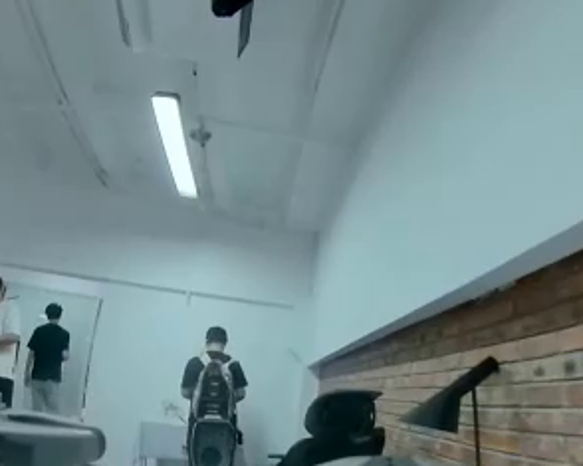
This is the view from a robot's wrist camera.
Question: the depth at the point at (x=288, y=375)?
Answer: About 318.2 centimetres

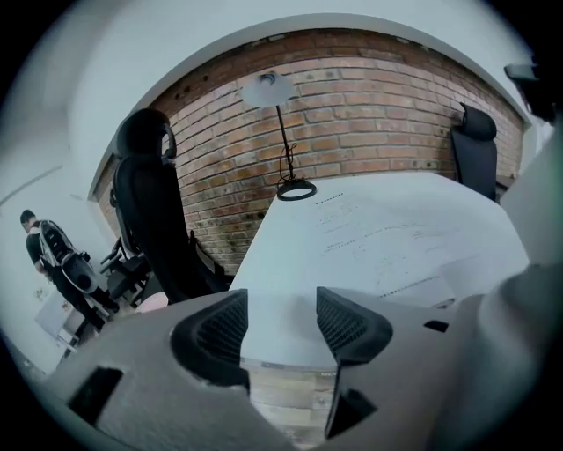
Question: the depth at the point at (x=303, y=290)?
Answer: About 15.6 centimetres

